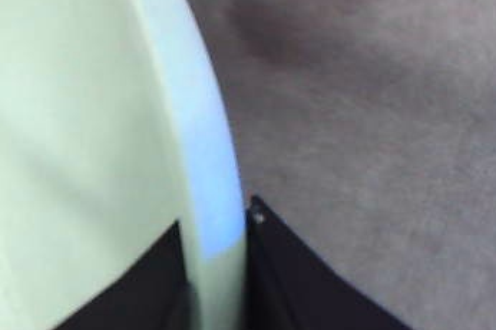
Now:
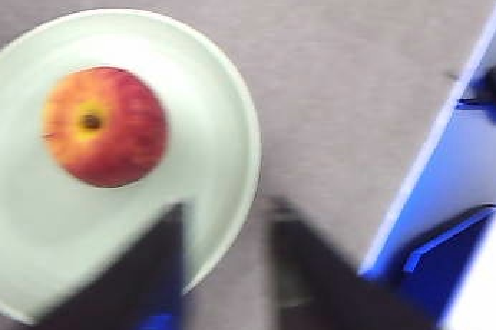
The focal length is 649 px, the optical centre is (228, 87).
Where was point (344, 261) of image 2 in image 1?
on the gripper
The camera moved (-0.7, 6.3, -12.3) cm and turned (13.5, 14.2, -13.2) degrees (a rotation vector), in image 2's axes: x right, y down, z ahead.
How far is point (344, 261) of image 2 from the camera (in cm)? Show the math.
In image 1: it moves with the camera, so can't triangulate
Depth by eye ≈ 9.9 cm
